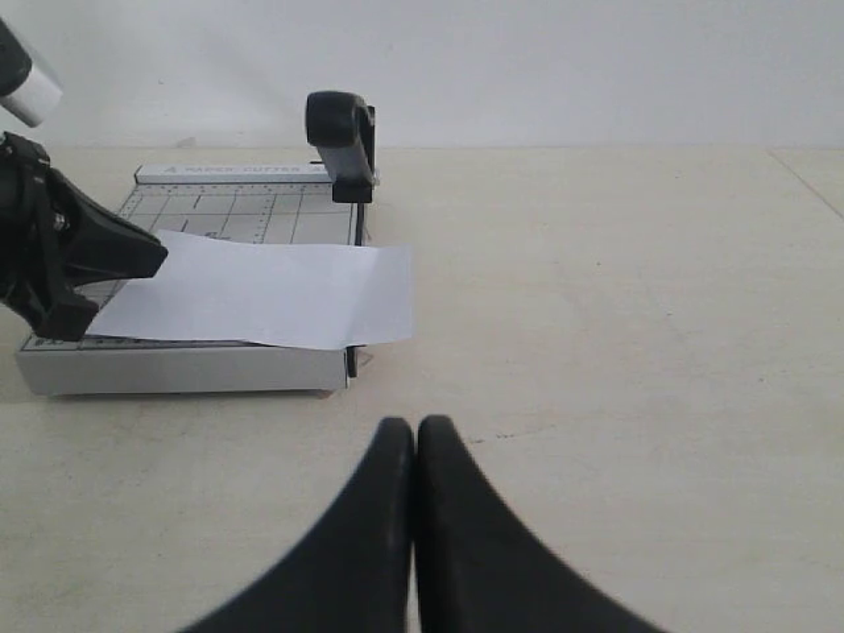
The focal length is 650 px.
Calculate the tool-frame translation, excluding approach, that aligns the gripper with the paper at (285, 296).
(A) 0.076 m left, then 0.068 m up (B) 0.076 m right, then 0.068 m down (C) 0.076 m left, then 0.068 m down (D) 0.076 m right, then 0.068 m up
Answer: (C) 0.076 m left, then 0.068 m down
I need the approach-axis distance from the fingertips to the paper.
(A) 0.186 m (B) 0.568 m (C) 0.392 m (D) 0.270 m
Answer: (D) 0.270 m
